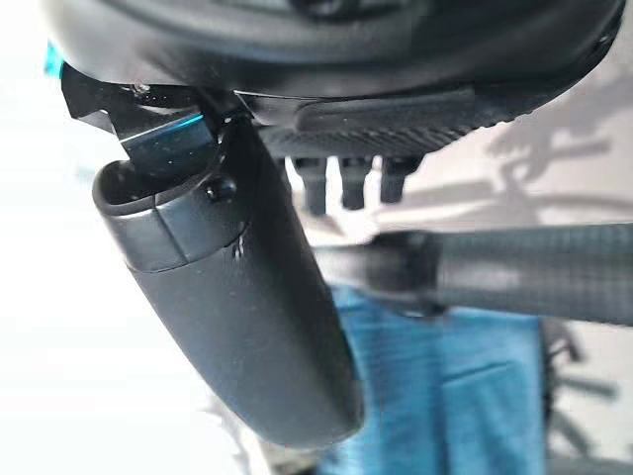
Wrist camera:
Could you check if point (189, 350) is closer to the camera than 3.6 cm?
nope
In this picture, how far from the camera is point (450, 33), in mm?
42 mm
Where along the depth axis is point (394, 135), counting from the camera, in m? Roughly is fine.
0.07 m
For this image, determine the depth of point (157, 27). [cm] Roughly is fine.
4 cm
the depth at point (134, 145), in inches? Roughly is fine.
2 in
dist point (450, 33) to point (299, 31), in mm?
21 mm
